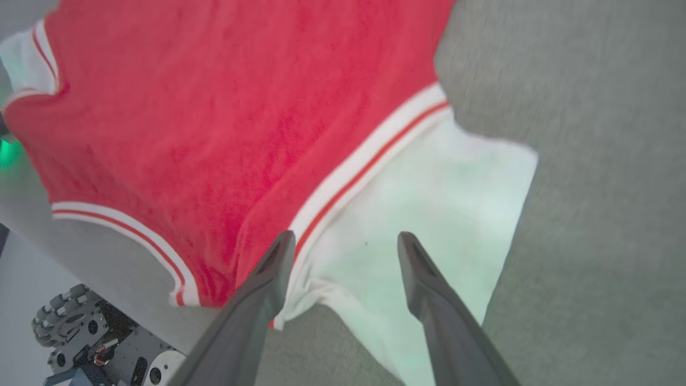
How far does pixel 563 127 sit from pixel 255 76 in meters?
0.19

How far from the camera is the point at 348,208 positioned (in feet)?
0.53

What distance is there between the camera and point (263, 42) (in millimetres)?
182

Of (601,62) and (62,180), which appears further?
(62,180)

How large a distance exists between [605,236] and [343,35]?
0.19 meters

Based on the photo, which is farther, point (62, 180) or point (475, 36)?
point (62, 180)

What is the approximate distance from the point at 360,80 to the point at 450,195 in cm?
8.9

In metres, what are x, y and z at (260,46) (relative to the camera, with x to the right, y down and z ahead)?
(-0.055, -0.101, 0.182)

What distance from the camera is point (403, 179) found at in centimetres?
15.7

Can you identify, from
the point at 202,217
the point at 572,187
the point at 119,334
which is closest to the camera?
the point at 572,187

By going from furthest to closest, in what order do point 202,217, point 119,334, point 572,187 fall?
point 119,334 → point 202,217 → point 572,187

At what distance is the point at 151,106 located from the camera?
0.20 meters

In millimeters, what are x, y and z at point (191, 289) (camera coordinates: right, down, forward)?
(-104, 67, 183)

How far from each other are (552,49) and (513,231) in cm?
10.7

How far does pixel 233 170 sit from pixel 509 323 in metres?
0.19

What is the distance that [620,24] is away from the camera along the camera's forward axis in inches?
5.60

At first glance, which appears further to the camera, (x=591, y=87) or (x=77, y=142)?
(x=77, y=142)

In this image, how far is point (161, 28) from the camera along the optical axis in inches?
8.07

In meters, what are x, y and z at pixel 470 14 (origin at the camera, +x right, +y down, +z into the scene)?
(0.079, -0.108, 0.157)

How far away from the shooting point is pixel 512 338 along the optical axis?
138 mm

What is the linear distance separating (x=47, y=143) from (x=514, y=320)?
37.0 cm

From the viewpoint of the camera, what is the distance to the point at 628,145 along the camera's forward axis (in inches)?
5.21

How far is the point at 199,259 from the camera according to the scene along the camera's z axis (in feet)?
0.60
